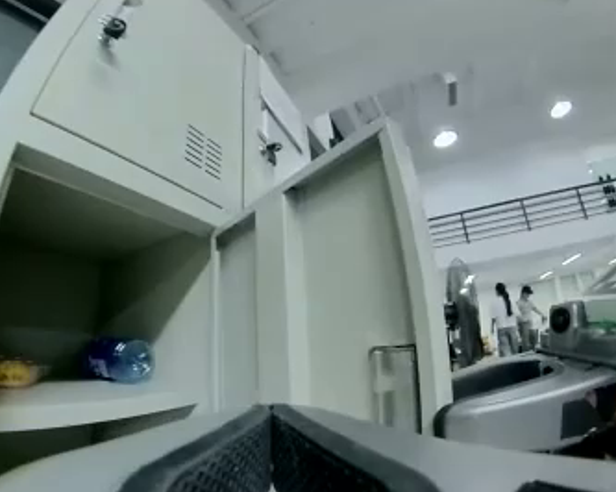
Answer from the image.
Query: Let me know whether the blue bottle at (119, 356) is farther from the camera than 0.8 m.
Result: nope
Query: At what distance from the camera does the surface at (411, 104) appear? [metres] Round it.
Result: 4.88 m
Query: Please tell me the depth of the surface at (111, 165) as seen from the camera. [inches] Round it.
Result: 9 in
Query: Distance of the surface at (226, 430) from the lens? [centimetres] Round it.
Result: 7 cm
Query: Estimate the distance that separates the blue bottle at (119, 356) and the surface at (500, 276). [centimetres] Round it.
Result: 733 cm
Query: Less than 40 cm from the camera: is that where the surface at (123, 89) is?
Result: yep
